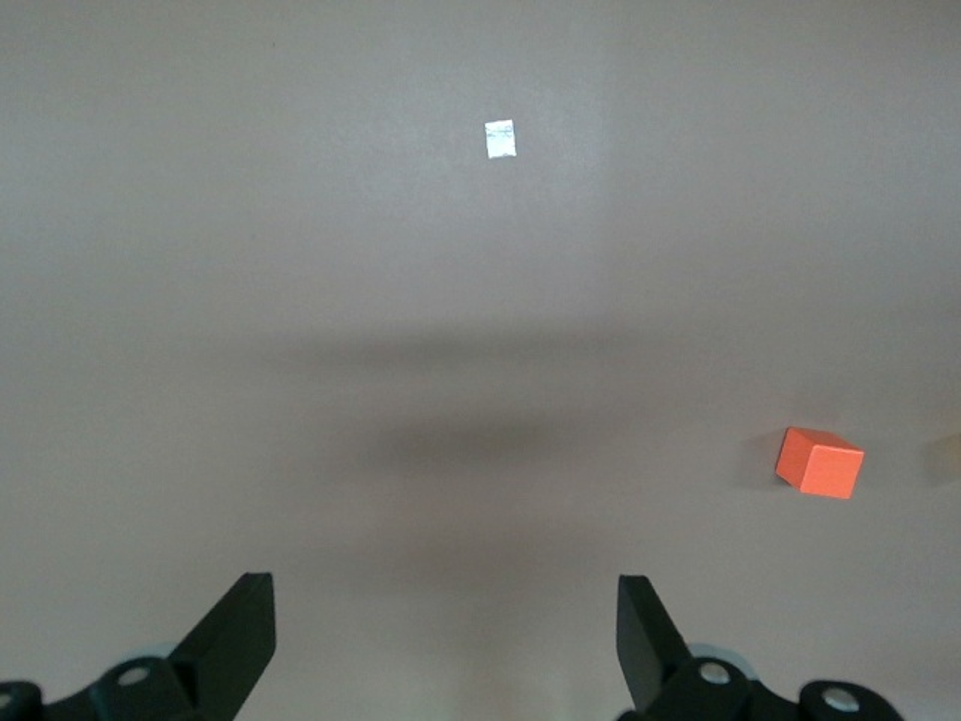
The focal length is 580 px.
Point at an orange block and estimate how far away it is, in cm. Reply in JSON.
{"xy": [819, 463], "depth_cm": 52.4}
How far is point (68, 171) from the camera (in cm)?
49.6
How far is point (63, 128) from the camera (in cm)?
48.7
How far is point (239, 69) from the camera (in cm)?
48.0
